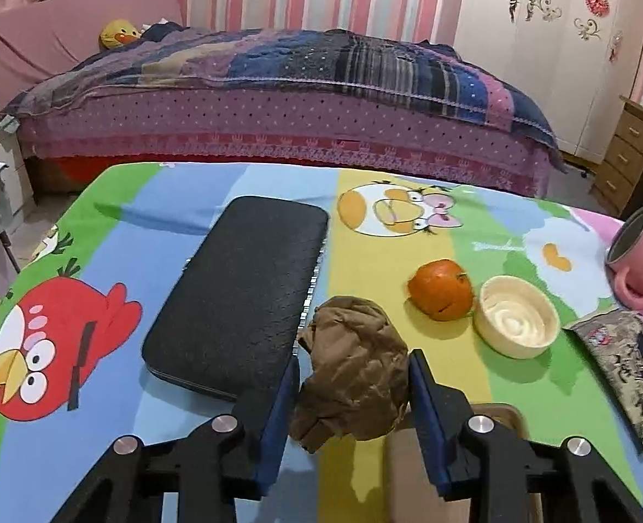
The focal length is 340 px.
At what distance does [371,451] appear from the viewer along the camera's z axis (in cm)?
14.0

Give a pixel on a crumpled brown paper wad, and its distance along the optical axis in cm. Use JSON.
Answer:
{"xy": [357, 346], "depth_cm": 10.3}

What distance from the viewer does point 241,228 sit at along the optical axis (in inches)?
9.03

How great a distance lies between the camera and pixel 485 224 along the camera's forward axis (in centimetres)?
27.6

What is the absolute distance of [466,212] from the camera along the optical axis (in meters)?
0.284

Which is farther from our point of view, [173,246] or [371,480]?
[173,246]

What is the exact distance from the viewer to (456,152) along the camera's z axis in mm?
898

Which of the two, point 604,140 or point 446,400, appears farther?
point 604,140

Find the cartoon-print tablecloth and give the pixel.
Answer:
(75, 474)

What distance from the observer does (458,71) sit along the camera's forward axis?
88.5cm

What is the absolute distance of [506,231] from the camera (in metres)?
0.275

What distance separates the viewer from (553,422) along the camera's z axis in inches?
5.71

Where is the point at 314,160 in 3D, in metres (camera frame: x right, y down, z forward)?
(-0.023, -0.300, 0.978)

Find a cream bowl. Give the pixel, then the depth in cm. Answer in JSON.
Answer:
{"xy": [515, 321], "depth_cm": 19.1}

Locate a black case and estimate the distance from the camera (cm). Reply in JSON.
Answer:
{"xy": [242, 302], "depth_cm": 18.5}

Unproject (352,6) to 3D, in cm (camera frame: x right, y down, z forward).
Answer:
(19.4, -205.4, 214.8)

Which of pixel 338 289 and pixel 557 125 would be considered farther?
pixel 557 125

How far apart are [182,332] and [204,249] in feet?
0.209

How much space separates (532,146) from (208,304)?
1.019 m

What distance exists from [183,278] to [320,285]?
3.44 inches

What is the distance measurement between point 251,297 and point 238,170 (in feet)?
0.587
